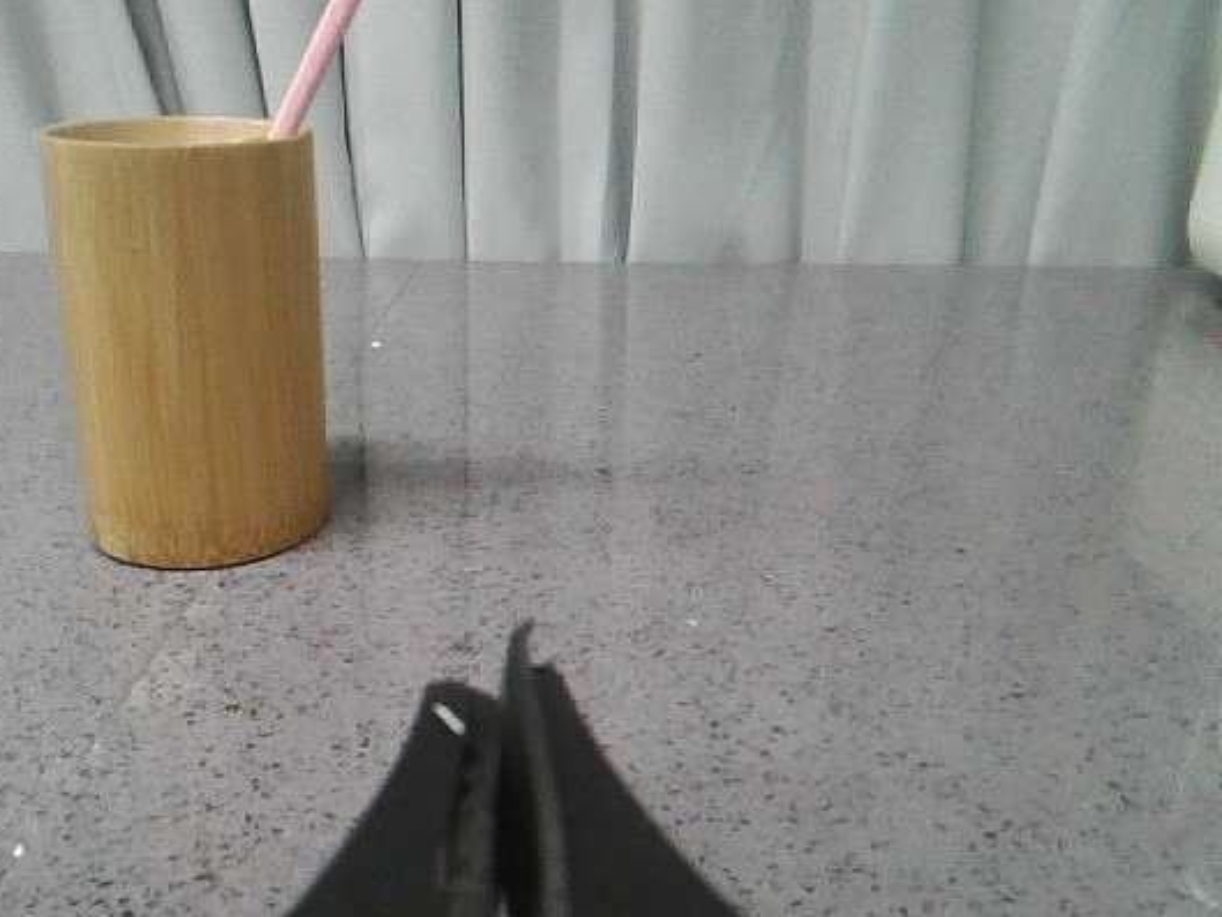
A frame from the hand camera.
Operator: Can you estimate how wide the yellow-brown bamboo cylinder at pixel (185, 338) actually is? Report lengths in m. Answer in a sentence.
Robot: Width-wise, the yellow-brown bamboo cylinder at pixel (185, 338) comes in at 0.076 m.
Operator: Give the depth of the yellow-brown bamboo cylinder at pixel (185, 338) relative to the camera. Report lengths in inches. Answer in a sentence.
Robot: The distance from the camera to the yellow-brown bamboo cylinder at pixel (185, 338) is 13.0 in.
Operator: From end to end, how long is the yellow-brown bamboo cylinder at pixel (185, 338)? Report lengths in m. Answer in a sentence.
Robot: In real life, the yellow-brown bamboo cylinder at pixel (185, 338) is about 0.150 m long.
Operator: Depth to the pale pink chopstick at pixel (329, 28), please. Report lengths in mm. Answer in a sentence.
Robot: Looking through the camera, the pale pink chopstick at pixel (329, 28) is about 329 mm away.
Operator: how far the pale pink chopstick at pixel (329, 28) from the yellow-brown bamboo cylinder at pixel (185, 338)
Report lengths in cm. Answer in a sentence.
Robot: A string stretched from the pale pink chopstick at pixel (329, 28) to the yellow-brown bamboo cylinder at pixel (185, 338) would measure 9.8 cm.
